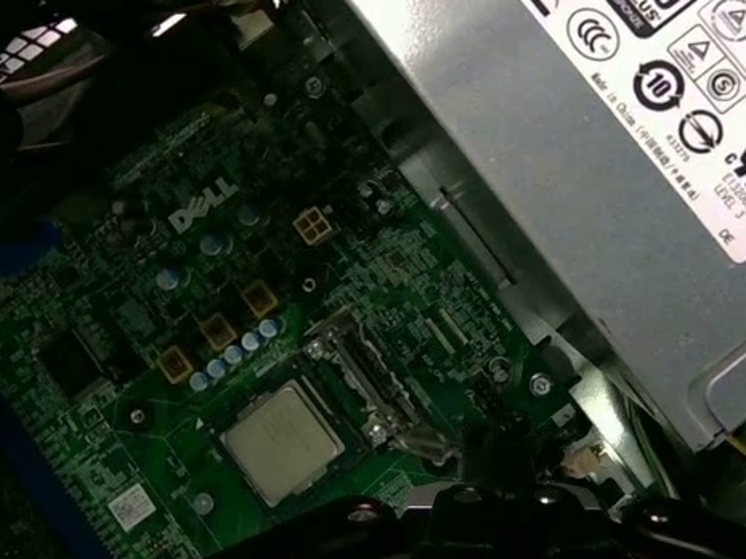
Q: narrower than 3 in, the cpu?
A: yes
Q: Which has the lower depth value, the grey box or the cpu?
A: the grey box
